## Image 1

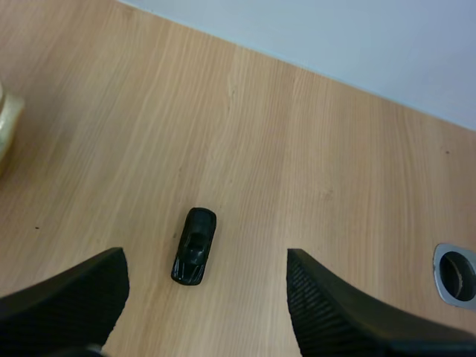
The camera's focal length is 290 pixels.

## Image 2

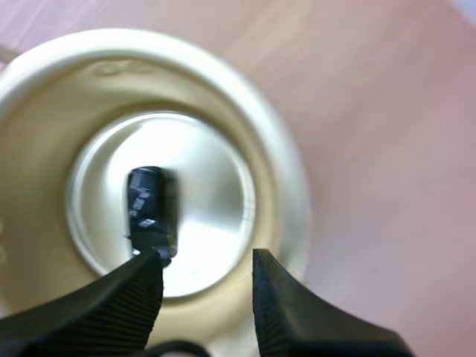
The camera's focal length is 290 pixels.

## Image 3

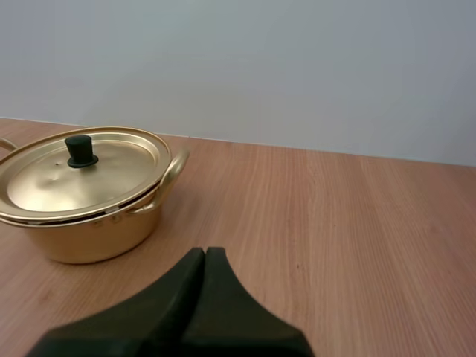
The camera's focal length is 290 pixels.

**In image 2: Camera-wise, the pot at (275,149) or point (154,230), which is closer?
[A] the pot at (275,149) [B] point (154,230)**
[A] the pot at (275,149)

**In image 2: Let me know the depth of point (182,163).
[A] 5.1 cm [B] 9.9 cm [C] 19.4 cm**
[C] 19.4 cm

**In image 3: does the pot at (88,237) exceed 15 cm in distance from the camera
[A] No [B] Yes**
[B] Yes

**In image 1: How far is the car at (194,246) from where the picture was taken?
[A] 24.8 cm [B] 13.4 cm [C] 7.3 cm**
[A] 24.8 cm

